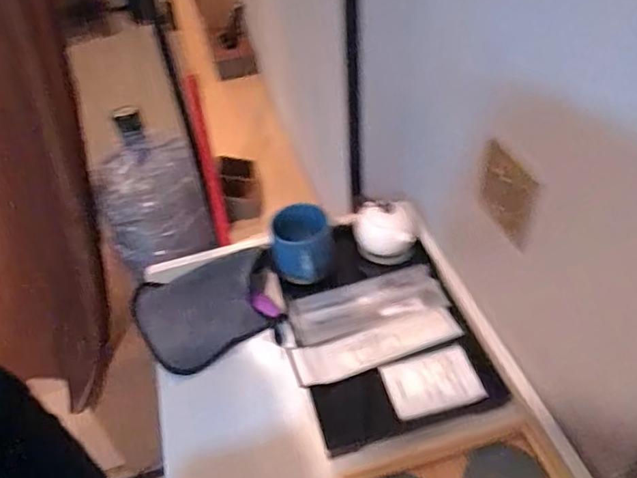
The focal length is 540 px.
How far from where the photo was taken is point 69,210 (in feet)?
2.892

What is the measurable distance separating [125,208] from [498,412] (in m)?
0.631

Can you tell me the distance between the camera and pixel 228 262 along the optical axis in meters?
0.710

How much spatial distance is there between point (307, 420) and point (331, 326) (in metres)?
0.117

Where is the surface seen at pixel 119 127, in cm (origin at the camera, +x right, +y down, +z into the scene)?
(-32.3, -18.0, 87.2)

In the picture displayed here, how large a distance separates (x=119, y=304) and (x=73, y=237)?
0.158 m

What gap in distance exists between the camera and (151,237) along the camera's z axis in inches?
35.96

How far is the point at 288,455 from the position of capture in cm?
55.0

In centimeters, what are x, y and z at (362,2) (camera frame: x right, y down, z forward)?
(5.0, -27.1, 62.9)

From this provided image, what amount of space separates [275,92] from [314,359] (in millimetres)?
689

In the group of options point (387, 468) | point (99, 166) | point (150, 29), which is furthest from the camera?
point (99, 166)

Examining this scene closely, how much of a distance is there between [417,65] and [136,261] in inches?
22.30

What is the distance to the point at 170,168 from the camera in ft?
2.883

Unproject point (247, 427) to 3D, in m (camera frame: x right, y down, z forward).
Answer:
(-0.076, 0.202, 0.577)

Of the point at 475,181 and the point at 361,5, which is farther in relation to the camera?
the point at 361,5

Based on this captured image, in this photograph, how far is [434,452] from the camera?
537mm

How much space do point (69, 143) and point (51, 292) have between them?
28.8cm

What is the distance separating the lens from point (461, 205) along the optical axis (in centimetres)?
60.6

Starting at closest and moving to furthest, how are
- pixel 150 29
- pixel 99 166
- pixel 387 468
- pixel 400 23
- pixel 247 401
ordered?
pixel 387 468 < pixel 247 401 < pixel 400 23 < pixel 150 29 < pixel 99 166

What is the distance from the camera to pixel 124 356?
1029 millimetres

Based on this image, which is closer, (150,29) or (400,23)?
(400,23)

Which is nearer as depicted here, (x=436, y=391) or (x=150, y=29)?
(x=436, y=391)

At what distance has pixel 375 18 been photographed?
0.652 meters
